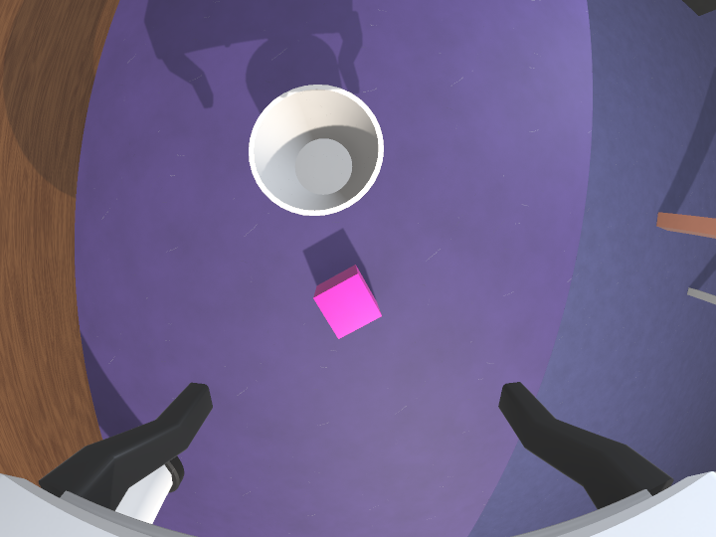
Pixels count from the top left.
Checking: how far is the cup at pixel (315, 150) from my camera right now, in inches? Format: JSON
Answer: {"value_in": 10.4}
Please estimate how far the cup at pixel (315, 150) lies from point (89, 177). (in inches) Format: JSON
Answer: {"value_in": 9.4}
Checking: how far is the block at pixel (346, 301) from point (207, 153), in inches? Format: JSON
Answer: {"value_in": 6.9}
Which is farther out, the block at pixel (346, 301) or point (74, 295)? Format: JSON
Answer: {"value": "point (74, 295)"}
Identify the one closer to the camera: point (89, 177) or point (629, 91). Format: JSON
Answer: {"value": "point (89, 177)"}
